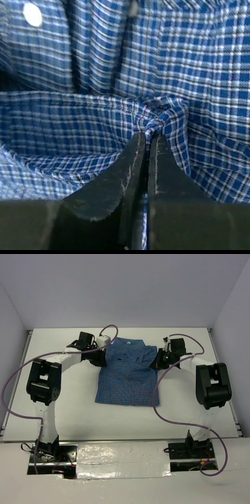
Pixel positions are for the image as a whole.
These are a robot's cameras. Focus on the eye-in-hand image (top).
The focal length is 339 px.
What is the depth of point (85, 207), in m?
0.071
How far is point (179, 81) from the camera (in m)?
0.168
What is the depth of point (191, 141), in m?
0.170
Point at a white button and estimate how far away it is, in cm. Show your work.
Location: (33, 14)
Endpoints: (25, 3), (40, 26)
Size in pixels = √((40 - 25)² + (26 - 3)²) = 27 px
True size ≈ 1.5 cm
Depth = focal length · true size / size in pixels = 339 · 1.5 / 27 = 18.8 cm
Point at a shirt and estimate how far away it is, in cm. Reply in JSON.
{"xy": [224, 24], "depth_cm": 14.0}
